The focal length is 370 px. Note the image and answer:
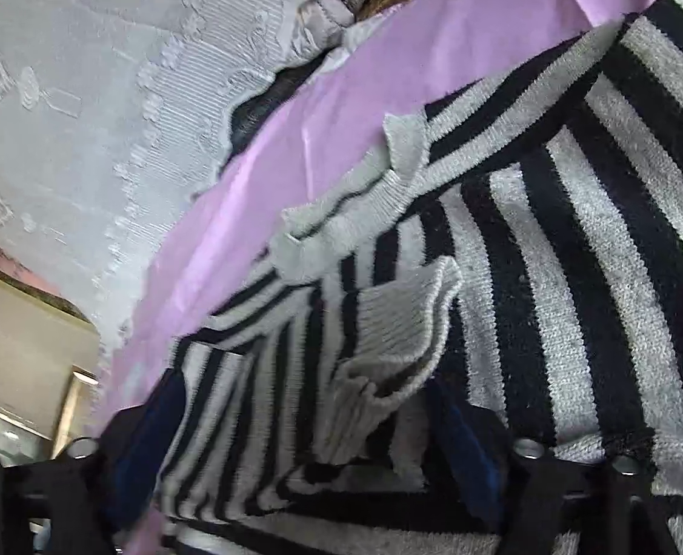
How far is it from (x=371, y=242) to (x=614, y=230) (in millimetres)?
127

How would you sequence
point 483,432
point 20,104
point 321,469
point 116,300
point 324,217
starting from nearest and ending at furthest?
1. point 483,432
2. point 321,469
3. point 324,217
4. point 20,104
5. point 116,300

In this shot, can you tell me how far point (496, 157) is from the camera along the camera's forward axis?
0.496 feet

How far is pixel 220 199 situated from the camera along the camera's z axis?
1.526ft

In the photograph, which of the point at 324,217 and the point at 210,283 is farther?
the point at 210,283

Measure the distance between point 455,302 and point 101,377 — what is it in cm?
120.0

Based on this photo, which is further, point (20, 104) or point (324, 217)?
point (20, 104)

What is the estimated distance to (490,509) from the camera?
6.5cm

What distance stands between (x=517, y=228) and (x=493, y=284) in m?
0.022

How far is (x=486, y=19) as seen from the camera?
0.169 metres

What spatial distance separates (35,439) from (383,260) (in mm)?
2040

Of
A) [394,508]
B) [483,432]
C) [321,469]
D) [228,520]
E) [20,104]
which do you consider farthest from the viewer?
[20,104]

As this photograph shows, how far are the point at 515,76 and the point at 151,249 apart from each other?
2.802 ft

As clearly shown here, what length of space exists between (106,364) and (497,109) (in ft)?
3.880

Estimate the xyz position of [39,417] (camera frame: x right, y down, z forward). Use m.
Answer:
(-1.442, 0.696, 1.267)

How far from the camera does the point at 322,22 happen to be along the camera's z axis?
0.382m

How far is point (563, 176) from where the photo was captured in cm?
11.5

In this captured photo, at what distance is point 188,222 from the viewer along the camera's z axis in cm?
55.5

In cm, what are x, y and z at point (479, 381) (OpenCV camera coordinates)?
(4.5, 3.3, 11.2)

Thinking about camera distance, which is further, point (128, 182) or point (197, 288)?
point (128, 182)

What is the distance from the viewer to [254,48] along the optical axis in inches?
16.73

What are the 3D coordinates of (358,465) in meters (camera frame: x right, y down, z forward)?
(0.008, 0.076, 0.138)

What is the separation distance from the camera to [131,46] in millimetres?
414
